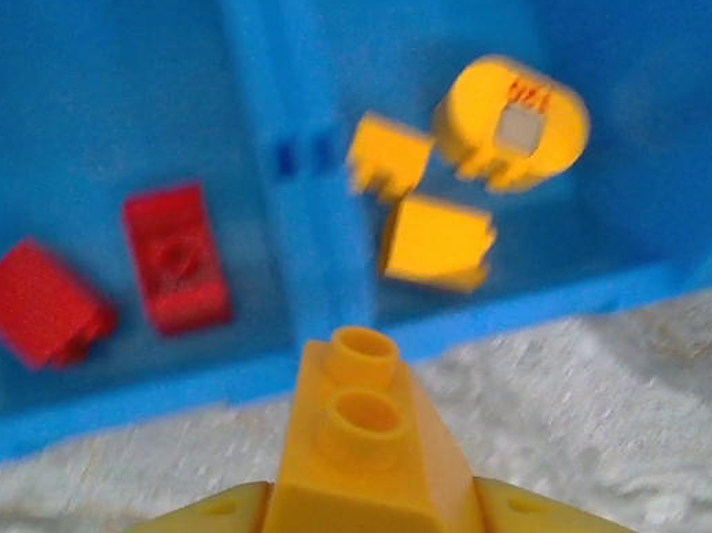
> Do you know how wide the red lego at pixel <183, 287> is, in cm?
3.3 cm.
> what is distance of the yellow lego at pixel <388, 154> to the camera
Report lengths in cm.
22.1 cm.
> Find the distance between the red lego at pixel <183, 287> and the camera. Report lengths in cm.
22.1 cm.
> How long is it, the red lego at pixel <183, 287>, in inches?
2.3 in.
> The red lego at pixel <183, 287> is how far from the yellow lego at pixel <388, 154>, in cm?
10.0 cm.
